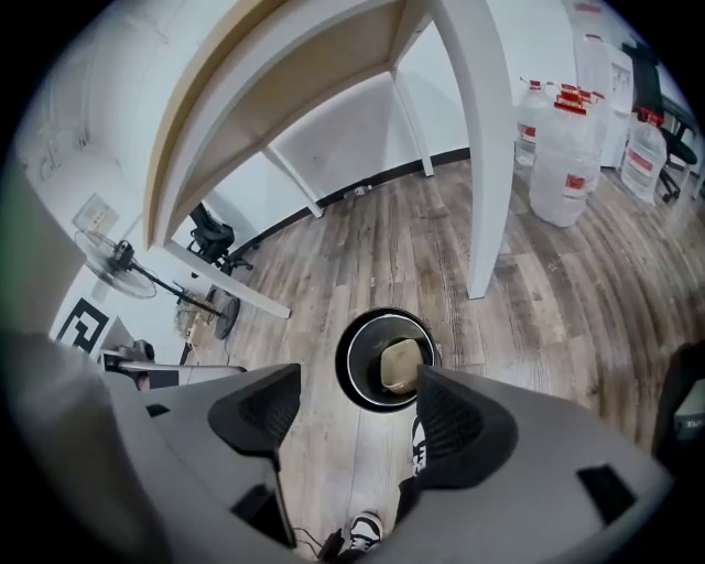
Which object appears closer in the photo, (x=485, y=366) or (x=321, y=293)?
(x=485, y=366)

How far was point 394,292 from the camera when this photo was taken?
72.4 centimetres

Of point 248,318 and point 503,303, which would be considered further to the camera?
point 248,318

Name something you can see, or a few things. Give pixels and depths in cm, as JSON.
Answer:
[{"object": "bin", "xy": [353, 355], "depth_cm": 42.1}]

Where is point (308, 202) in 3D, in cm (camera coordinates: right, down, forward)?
(-39.0, -72.3, 136.5)

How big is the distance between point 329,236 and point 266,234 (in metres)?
1.16

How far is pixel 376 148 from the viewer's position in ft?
3.42

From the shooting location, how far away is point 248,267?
168.1cm

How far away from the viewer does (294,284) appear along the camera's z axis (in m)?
1.12

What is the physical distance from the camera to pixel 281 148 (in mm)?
1078

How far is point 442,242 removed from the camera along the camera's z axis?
72.9 centimetres

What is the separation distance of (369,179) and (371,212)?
14.99 inches

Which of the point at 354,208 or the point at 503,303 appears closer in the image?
the point at 503,303

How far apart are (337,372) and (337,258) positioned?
2.486 ft

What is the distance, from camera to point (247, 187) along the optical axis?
139.4cm

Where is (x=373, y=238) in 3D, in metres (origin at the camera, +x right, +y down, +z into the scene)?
(0.120, -0.270, 0.964)

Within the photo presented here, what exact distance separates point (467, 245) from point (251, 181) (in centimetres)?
183.6

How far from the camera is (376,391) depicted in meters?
0.40
